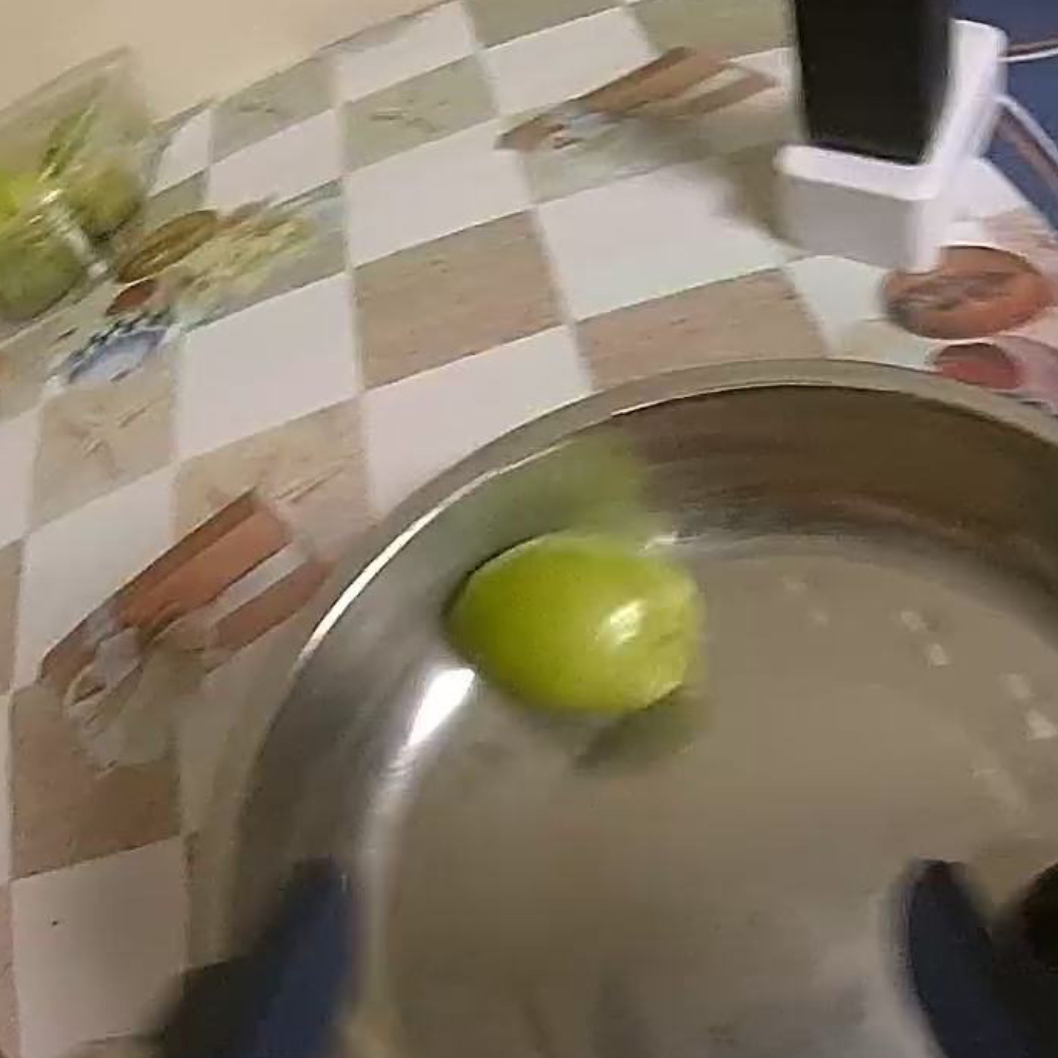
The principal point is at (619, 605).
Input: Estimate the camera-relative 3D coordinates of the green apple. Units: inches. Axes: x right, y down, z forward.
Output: -0.3, -0.1, 7.4
